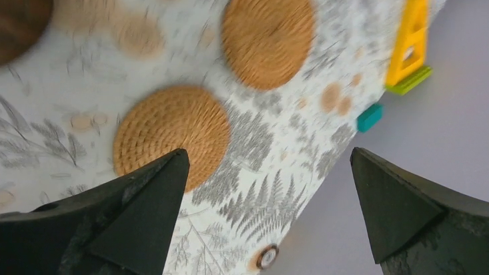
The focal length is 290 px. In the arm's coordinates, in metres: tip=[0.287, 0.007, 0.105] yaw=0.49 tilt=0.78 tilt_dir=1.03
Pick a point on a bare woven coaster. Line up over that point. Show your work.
Bare woven coaster: pixel (179, 119)
Where the gripper would land: (181, 92)
Error right in the image ≈ -0.006 m
Error up in the image ≈ -0.020 m
Image right, in the arm's axes = (cos(yaw), sin(yaw)) = (cos(0.49), sin(0.49)) = (0.882, 0.471)
Image up, in the arm's axes = (-sin(yaw), cos(yaw)) = (-0.471, 0.882)
Move = error right × image right + error up × image up = -0.006 × (0.882, 0.471) + (-0.020) × (-0.471, 0.882) = (0.004, -0.020) m
Target = tip + move = (0.287, 0.007) + (0.004, -0.020) = (0.291, -0.013) m
Length of the move = √(0.004² + (-0.020)²) = 0.02040 m
Lined up before moving (within 0.02 m)? 0.02040 ≥ 0.02, so no
